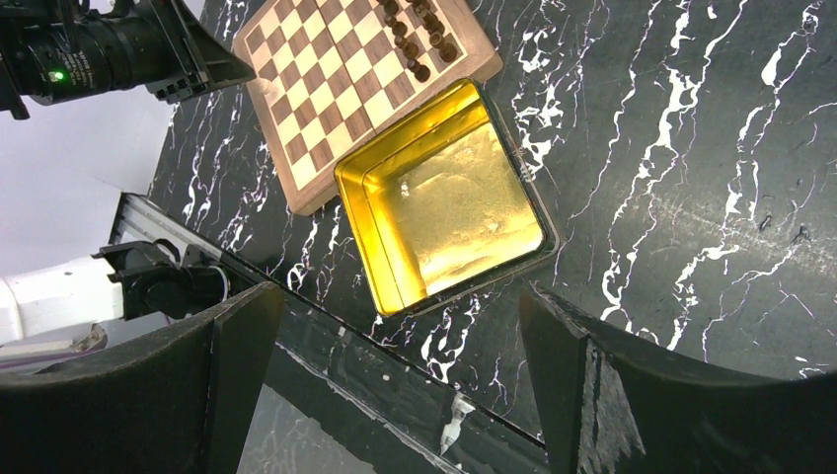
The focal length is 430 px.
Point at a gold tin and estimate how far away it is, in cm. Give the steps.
Location: (445, 219)
Endpoints: (357, 240), (512, 163)
Size in pixels = √((512 - 357)² + (240 - 163)²) = 173 px
Actual size ≈ 16.8 cm
Depth = focal length × actual size / size in pixels = 430 × 16.8 / 173 = 41.8 cm
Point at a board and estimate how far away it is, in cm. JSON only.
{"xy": [336, 88], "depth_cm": 48.8}
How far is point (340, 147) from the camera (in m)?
0.478
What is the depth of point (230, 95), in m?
0.625
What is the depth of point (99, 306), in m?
0.443
